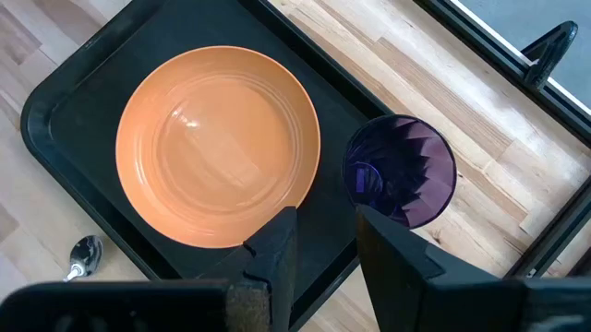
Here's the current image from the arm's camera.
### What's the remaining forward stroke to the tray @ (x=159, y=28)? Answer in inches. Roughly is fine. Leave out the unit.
14

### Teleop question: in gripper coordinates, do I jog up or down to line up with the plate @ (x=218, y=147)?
down

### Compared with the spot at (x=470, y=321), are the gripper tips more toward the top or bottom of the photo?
Top.

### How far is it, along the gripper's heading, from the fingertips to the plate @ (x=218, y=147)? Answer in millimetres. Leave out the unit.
281

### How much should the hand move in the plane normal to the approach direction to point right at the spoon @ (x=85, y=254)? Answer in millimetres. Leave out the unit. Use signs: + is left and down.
278, 176

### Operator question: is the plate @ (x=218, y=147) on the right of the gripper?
Nope.

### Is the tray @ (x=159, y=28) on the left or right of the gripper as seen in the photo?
left

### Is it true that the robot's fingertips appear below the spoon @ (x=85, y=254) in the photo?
Nope.

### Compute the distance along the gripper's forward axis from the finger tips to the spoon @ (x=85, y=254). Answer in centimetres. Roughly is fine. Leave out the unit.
21

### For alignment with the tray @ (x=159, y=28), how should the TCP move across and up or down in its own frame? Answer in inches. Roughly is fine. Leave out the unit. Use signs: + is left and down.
8, -4

